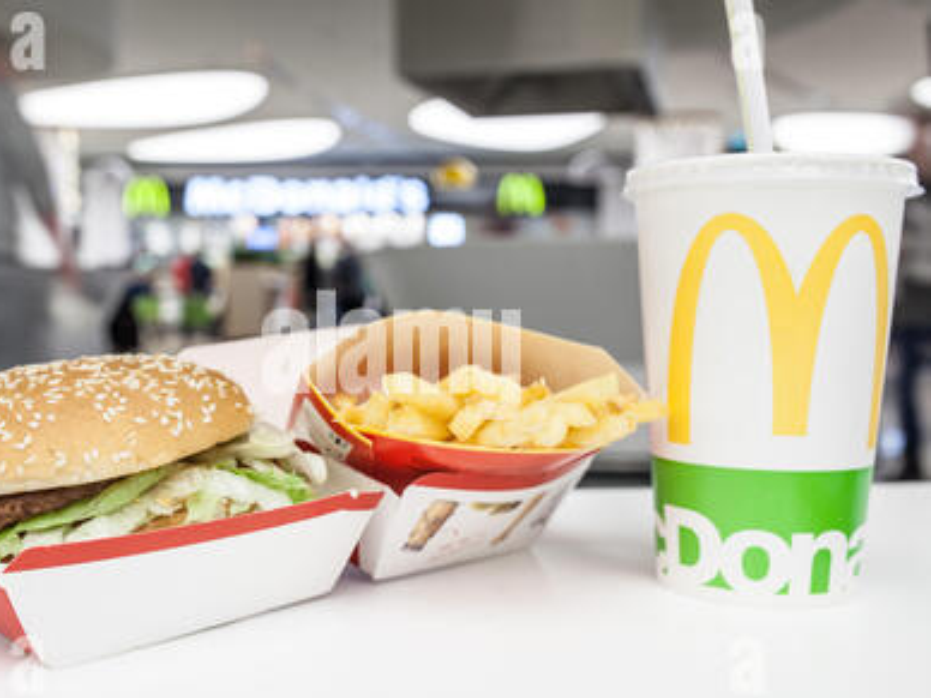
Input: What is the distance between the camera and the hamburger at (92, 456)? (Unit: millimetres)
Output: Roughly 441 millimetres from the viewpoint.
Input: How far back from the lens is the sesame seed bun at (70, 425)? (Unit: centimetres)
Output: The sesame seed bun at (70, 425) sits about 44.7 centimetres away.
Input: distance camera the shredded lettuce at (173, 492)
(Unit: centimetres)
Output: It's 45.8 centimetres away.
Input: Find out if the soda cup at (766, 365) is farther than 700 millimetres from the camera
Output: no
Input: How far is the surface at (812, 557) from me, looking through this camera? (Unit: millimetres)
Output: It's roughly 467 millimetres from the lens.
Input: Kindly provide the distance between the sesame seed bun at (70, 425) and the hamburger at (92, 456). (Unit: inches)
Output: Somewhere around 0.5 inches.
